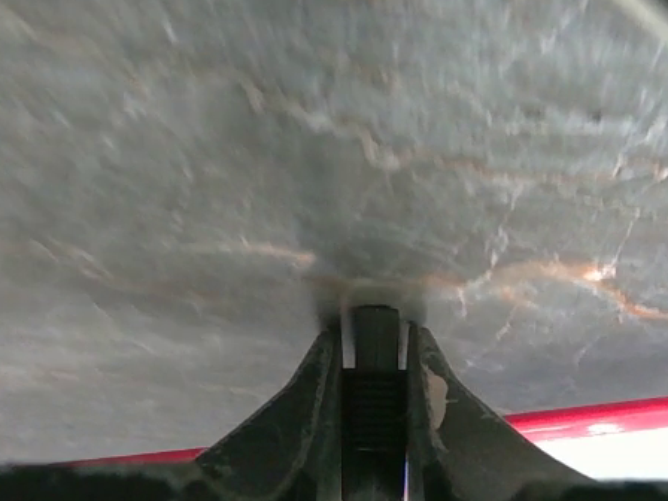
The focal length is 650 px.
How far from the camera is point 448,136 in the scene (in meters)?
0.096

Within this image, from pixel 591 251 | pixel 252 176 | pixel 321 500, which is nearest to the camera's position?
pixel 321 500

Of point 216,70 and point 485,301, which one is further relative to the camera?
point 485,301

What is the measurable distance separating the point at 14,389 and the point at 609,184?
0.146 meters

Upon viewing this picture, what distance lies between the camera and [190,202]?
4.21 inches

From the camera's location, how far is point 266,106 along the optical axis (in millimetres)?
90

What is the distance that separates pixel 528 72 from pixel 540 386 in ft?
0.393

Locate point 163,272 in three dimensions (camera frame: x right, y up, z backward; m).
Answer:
(-0.032, -0.004, -0.124)

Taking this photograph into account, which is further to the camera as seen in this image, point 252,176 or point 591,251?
point 591,251

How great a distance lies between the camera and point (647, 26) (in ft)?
0.263

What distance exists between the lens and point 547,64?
85mm

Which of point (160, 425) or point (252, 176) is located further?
point (160, 425)

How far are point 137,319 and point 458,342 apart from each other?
0.073 metres

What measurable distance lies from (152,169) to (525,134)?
5.7 cm

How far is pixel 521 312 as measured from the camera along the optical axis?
0.143 meters

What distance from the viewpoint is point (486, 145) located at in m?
0.098

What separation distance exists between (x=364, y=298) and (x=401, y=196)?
0.035 meters

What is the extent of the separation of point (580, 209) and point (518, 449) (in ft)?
0.172

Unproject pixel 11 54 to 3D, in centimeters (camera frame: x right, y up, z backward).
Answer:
(-3.9, 2.4, -8.2)

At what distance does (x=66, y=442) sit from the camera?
7.87 inches

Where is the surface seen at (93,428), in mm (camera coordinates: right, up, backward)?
(-69, -52, -191)

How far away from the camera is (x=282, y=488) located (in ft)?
0.199

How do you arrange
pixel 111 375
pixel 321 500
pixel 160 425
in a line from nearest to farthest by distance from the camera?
pixel 321 500
pixel 111 375
pixel 160 425
